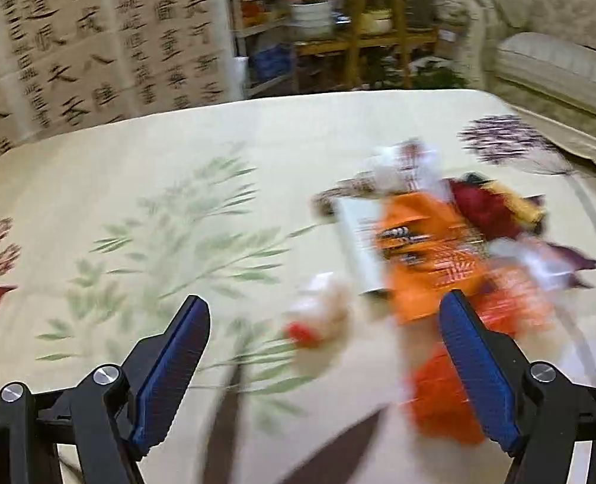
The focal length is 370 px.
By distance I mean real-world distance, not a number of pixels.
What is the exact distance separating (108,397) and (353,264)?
179 mm

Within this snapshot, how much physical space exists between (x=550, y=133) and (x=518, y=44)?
0.415 metres

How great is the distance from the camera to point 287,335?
19.7cm

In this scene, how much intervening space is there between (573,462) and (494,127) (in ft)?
1.084

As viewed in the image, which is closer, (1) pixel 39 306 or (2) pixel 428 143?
(1) pixel 39 306

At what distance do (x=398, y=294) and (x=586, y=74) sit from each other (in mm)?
1497

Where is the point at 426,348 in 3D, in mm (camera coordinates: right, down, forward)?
(67, 58, 180)

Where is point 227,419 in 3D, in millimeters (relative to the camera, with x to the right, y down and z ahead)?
(-36, 89, 164)

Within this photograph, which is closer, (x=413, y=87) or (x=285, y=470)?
(x=285, y=470)

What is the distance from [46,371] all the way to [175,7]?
0.937 meters

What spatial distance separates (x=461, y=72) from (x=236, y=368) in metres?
1.654

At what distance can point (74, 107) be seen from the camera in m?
0.735

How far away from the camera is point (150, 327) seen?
20.6cm

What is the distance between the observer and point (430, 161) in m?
0.239

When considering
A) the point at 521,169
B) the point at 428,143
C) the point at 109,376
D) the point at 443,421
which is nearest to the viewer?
the point at 109,376

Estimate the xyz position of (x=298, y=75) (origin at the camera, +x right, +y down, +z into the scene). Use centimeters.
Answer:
(-0.3, -71.1, 144.8)

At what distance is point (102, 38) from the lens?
0.691 m

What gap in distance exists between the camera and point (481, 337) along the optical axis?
0.285 ft

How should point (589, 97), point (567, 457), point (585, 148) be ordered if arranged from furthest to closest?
point (585, 148) > point (589, 97) > point (567, 457)

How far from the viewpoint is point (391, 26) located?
3.550 ft

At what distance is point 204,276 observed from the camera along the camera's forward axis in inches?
9.17

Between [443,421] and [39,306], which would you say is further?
[39,306]

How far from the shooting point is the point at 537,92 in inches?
47.12
